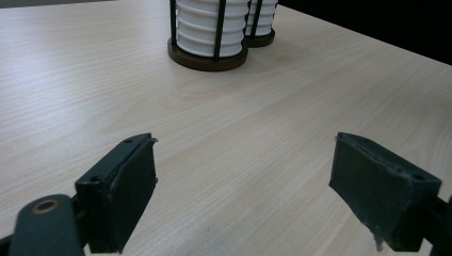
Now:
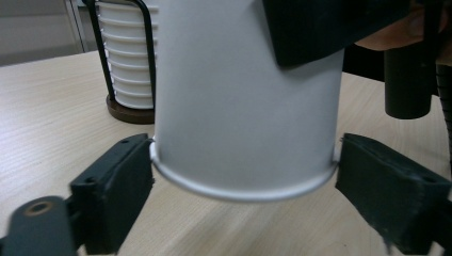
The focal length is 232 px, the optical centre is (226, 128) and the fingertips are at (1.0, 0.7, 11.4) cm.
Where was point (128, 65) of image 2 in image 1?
[196, 9]
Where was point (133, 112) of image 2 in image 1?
[194, 58]
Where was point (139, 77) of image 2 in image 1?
[205, 23]
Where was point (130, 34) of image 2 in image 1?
out of view
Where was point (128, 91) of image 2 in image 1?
[191, 36]
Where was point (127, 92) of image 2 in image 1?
[190, 37]
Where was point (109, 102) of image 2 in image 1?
[170, 46]
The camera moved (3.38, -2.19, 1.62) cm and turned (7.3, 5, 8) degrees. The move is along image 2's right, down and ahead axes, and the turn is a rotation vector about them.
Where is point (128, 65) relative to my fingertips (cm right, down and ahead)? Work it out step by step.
Match in image 1: (196, 9)
Lens distortion: small
Corrected for the turn = (196, 9) rotated by (-7.3, -5, -8) degrees = (164, 49)
Parallax in x = 164 - 128 = 36 px
Pixels from centre = 164 - 226 = -62 px
Depth = (focal length · move right - pixels from centre · move ahead) / parallax = (232 · 3.38 - (-62) · 1.62) / 36 = (784.16 - (-100.44)) / 36 = 884.6 / 36 = 24.6 cm
Right of the camera = (x - centre x) · depth / focal length = (128 - 226) · 24.6 / 232 = -10.4 cm
Down from the camera = (y - centre y) · depth / focal length = (65 - 128) · 24.6 / 232 = -6.7 cm
From the fingertips = (right, down, depth) - fingertips = (-10.4, -6.7, 24.6) - (1.0, 0.7, 11.4) = (-11.4, -7.4, 13.2) cm
Between the fingers? no
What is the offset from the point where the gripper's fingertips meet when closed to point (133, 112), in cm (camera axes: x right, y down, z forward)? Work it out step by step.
Match in image 1: (194, 58)
Lens distortion: small
Corrected for the turn = (194, 58) rotated by (-7.3, -5, -8) degrees = (167, 95)
Parallax in x = 167 - 133 = 34 px
Pixels from centre = 167 - 226 = -59 px
Depth = (focal length · move right - pixels from centre · move ahead) / parallax = (232 · 3.38 - (-59) · 1.62) / 34 = (784.16 - (-95.58)) / 34 = 879.74 / 34 = 25.9 cm
Right of the camera = (x - centre x) · depth / focal length = (133 - 226) · 25.9 / 232 = -10.4 cm
Down from the camera = (y - centre y) · depth / focal length = (112 - 128) · 25.9 / 232 = -1.8 cm
From the fingertips = (right, down, depth) - fingertips = (-10.4, -1.8, 25.9) - (1.0, 0.7, 11.4) = (-11.4, -2.5, 14.5) cm
Between the fingers? no
